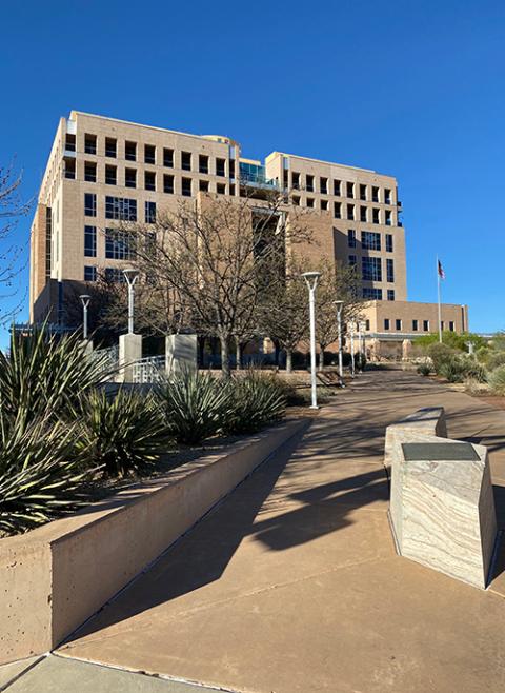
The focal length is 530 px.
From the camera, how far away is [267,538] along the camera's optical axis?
4.90m

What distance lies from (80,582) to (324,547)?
215cm

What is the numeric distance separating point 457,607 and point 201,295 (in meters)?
13.1

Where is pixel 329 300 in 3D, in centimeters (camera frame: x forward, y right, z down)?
(3297, 479, -283)

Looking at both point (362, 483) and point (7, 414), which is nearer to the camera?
point (7, 414)

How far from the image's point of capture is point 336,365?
5781 cm

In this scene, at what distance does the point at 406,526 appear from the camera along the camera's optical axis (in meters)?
4.24

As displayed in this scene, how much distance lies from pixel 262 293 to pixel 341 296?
66.6ft

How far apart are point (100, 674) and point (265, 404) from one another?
764cm

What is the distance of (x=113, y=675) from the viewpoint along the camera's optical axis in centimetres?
283

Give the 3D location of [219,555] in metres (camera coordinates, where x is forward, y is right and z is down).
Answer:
(4.55, -0.28, 1.78)

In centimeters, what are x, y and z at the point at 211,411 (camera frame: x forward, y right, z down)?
(784, -60, 95)

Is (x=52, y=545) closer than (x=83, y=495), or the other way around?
(x=52, y=545)

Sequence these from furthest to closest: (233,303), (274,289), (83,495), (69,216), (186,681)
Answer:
(69,216)
(274,289)
(233,303)
(83,495)
(186,681)

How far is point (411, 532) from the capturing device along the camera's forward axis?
4219 mm

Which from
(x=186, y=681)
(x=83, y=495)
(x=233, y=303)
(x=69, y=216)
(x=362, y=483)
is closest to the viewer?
(x=186, y=681)

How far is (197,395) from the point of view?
7.89 meters

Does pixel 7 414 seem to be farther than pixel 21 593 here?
Yes

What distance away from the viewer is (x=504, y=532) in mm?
4840

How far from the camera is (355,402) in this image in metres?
18.9

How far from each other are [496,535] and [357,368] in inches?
2063

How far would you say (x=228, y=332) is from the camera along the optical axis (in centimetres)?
1553

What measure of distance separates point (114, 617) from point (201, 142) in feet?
234
